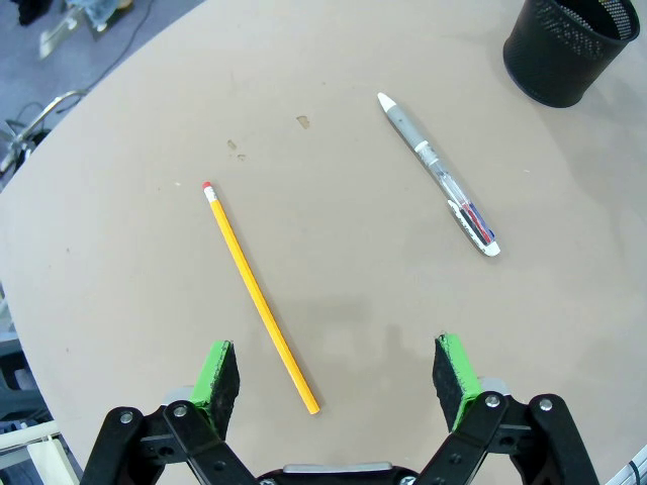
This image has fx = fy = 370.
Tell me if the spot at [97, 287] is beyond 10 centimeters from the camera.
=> Yes.
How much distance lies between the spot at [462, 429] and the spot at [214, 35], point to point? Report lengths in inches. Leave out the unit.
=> 13.7
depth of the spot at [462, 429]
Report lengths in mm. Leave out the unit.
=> 80
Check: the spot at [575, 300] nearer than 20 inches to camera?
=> Yes.
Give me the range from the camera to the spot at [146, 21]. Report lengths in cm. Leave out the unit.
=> 131.1
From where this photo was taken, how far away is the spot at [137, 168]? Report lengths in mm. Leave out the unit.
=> 284
